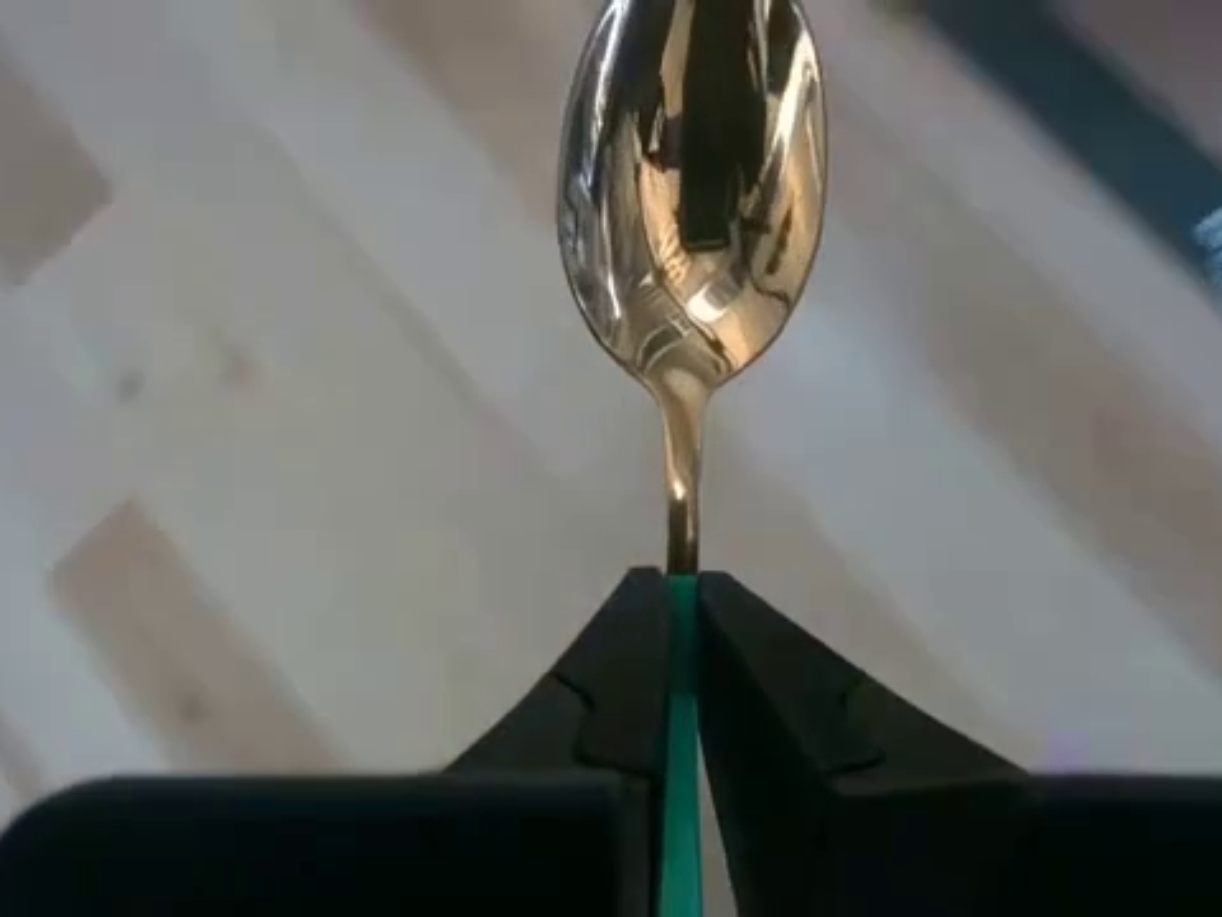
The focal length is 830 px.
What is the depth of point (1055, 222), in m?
0.204
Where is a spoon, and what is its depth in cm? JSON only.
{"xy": [693, 136], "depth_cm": 10.7}
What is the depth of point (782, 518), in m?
0.211
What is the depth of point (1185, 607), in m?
0.193
